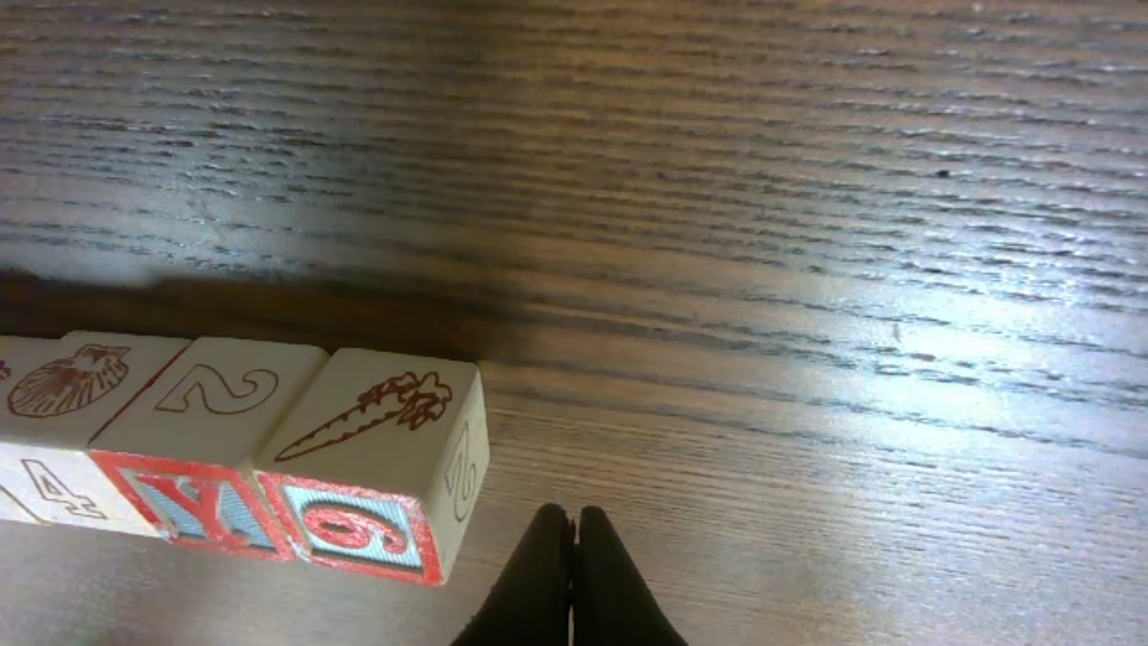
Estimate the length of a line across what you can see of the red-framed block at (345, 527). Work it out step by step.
Physical size ≈ 2.9 cm
Edges: (277, 515), (434, 543)
Size in the image = √((434 - 277)² + (543 - 515)²) = 159 px
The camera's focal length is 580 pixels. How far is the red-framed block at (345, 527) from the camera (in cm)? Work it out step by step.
Depth = focal length · physical size / size in the image = 580 · 2.9 / 159 = 10.6 cm
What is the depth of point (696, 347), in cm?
10.0
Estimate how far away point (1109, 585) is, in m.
0.118
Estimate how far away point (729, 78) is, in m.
0.072
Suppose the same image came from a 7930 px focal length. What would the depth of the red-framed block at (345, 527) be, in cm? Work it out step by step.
Depth = focal length · physical size / size in the image = 7930 · 2.9 / 159 = 144.6 cm
